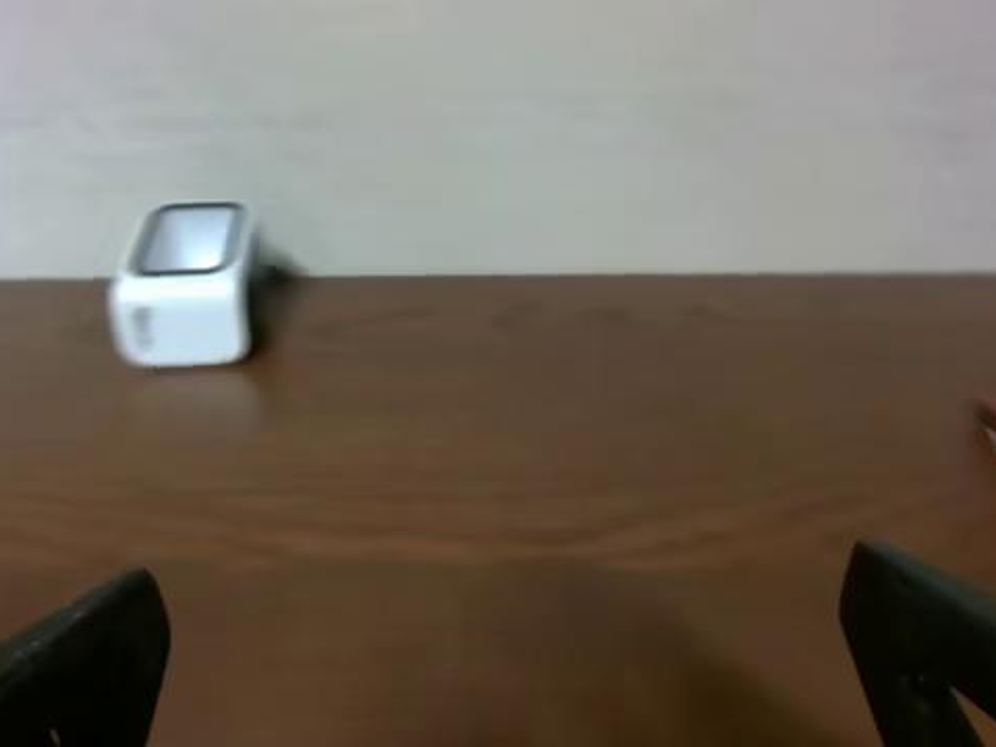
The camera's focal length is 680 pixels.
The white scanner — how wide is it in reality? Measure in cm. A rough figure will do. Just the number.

9

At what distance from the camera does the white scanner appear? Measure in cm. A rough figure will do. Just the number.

44

